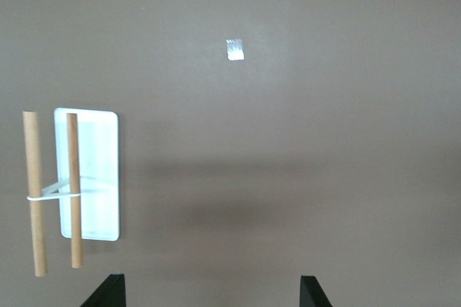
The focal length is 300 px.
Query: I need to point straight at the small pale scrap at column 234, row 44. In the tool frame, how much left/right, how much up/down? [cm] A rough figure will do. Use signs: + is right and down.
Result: 1, -24
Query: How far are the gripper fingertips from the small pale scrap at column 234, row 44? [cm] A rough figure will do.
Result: 42
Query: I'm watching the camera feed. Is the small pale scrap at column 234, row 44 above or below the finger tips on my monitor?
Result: above
